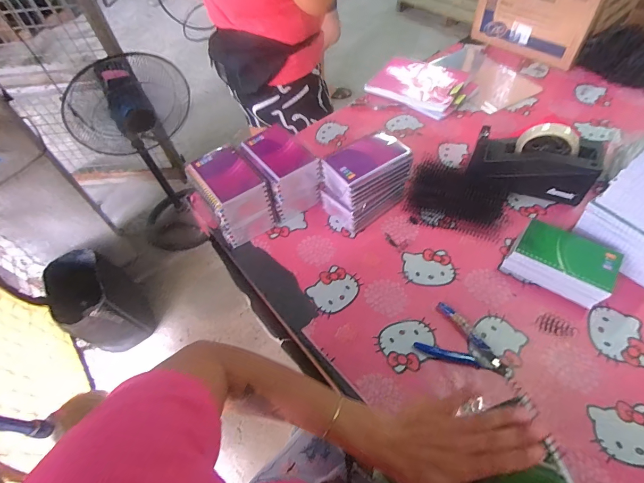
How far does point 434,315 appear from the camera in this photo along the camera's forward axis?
554 millimetres

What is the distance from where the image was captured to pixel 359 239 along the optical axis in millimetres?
656

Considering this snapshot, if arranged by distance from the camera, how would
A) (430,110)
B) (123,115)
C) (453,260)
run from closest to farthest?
1. (453,260)
2. (430,110)
3. (123,115)

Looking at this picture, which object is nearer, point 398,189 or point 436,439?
point 436,439

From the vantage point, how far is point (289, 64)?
3.259ft

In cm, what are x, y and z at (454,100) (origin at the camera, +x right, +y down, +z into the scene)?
(31.0, -32.8, 84.0)

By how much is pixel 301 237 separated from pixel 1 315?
3.132 feet

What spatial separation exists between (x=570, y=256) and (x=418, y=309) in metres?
0.235

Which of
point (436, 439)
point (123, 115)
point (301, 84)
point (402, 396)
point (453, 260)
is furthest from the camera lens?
point (123, 115)

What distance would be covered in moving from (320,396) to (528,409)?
21.9cm

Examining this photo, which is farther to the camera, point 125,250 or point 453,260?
point 125,250

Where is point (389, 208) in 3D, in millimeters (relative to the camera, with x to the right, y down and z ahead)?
(128, -62, 683)

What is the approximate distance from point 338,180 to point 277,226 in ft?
0.510

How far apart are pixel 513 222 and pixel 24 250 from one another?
1.593 metres

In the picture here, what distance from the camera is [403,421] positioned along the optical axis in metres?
0.401

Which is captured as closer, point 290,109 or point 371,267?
point 371,267

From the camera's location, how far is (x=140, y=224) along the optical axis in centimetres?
207.1

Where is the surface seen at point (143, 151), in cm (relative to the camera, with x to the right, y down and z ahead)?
(-79.2, -39.8, 159.9)

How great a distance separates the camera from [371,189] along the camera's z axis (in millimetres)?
613

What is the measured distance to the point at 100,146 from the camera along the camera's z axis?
2.132 metres

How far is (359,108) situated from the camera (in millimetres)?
888

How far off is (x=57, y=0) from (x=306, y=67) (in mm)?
1524

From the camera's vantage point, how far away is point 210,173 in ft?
2.070
